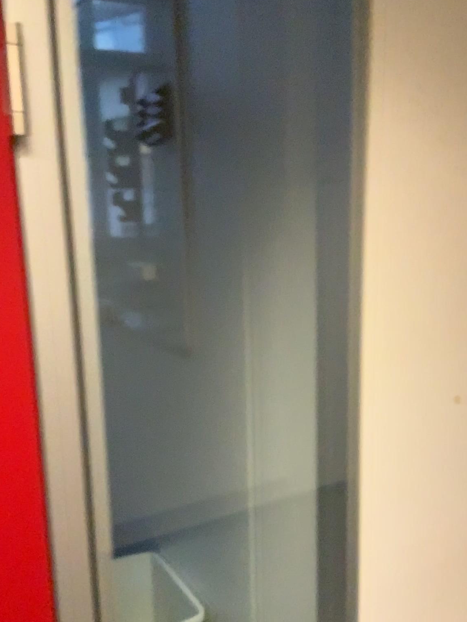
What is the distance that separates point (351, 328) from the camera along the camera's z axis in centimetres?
108

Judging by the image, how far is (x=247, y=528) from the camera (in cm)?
159

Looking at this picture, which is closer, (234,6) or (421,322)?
(421,322)

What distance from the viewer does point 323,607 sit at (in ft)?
3.96

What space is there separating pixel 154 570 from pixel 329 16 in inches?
67.6

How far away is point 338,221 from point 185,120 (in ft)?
2.31

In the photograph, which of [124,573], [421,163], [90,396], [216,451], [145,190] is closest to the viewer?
[90,396]

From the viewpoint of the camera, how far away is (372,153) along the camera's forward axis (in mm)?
1050

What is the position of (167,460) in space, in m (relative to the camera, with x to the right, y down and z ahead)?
(-0.20, 0.45, 1.97)

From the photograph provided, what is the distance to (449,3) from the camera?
1.09 metres

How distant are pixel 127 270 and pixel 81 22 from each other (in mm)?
769

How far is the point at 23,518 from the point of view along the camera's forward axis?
84 centimetres

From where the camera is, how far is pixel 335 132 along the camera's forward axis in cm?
105

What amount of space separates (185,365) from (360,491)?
2.41ft

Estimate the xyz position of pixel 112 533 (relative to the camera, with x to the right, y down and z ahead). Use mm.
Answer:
(-433, 796, 2336)

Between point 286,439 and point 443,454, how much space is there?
0.32 metres

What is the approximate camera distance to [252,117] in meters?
1.37

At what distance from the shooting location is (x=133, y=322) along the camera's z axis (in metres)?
2.04

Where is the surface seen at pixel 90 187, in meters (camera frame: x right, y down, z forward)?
(-0.46, -0.40, 2.16)

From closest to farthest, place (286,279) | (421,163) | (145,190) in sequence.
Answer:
(421,163) < (286,279) < (145,190)

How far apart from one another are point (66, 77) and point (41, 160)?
0.10 metres

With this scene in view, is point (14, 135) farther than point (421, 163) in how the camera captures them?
No

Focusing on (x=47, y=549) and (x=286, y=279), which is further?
(x=286, y=279)
